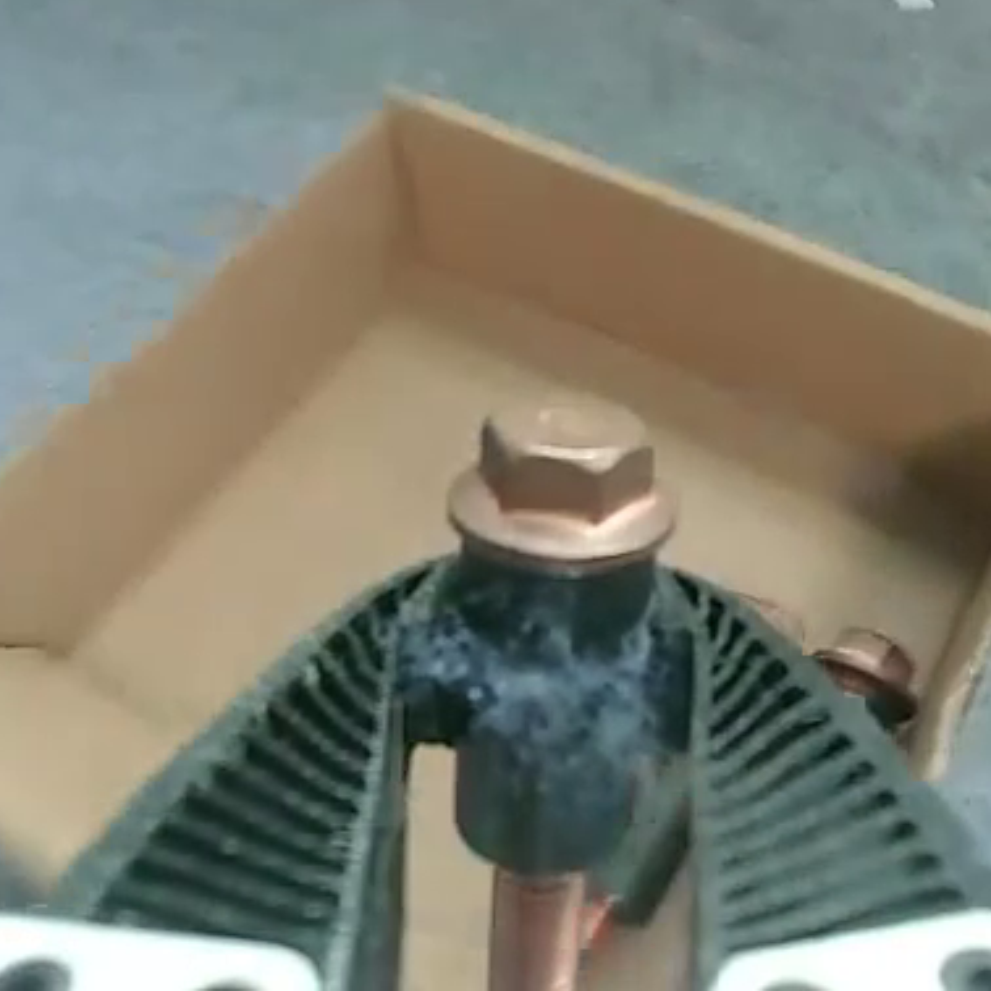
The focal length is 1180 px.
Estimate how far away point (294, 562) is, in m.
0.240
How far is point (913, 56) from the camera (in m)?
0.333
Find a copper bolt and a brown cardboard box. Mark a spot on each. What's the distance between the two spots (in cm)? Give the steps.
Copper bolt: at (559, 491), depth ≈ 10.0 cm
Brown cardboard box: at (858, 428), depth ≈ 24.6 cm
Gap in the image plane ≈ 5.5 cm
Depth gap = 24.6 − 10.0 = 14.6 cm
Straight-line distance = √(gap in the image plane² + depth gap²) = √(5.5² + 14.6²) = 15.6 cm
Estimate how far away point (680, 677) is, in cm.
11.0
